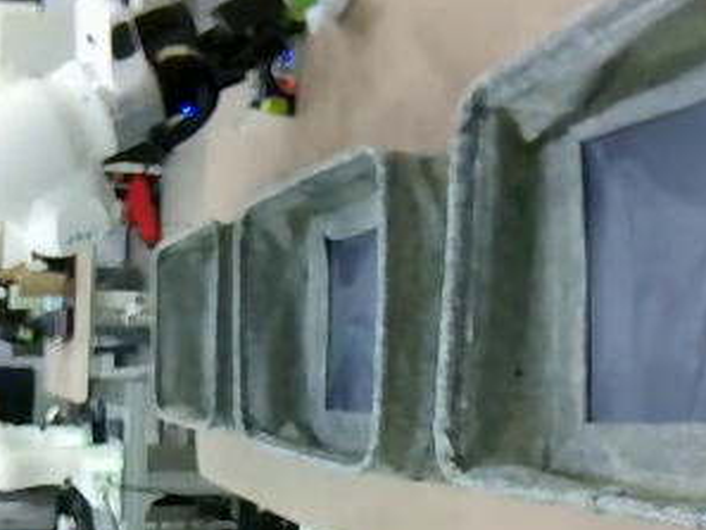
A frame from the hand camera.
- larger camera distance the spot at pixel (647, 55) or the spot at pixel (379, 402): the spot at pixel (379, 402)
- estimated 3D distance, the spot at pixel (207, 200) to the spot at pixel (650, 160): 0.9 m
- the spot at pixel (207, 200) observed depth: 1.2 m
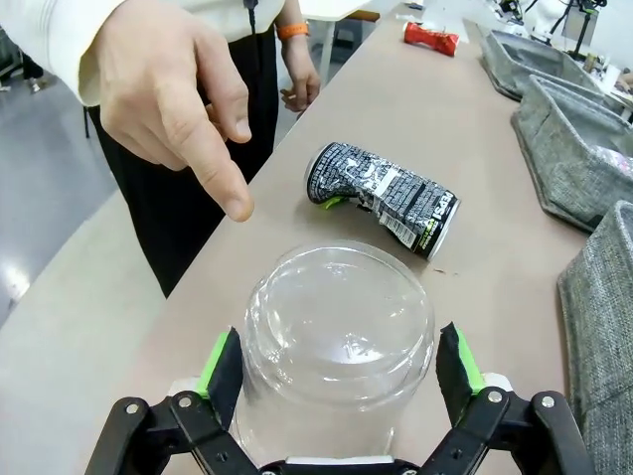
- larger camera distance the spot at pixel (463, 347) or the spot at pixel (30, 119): the spot at pixel (30, 119)
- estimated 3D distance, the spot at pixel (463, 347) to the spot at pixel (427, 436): 0.1 m
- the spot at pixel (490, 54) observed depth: 0.6 m
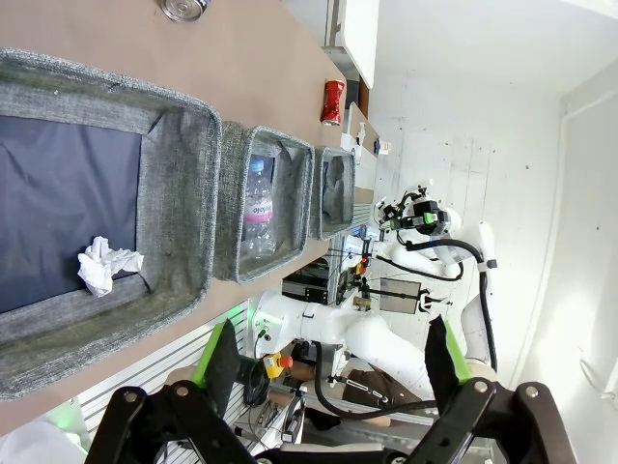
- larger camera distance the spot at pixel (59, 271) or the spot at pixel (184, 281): the spot at pixel (184, 281)
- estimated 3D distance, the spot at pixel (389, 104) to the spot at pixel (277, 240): 3.1 m
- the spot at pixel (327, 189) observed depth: 1.0 m
